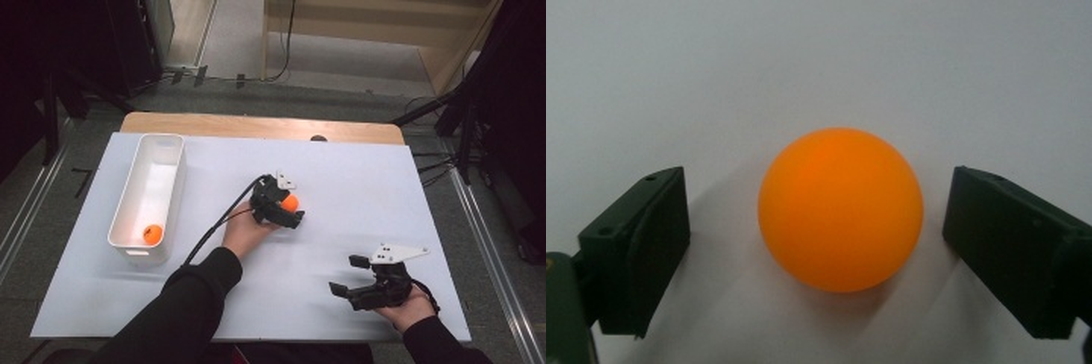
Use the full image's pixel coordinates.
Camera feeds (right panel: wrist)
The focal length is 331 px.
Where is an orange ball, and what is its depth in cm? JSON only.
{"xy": [841, 208], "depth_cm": 6.9}
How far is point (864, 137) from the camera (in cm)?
7.5
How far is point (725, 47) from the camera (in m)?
0.138
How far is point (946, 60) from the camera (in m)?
0.132
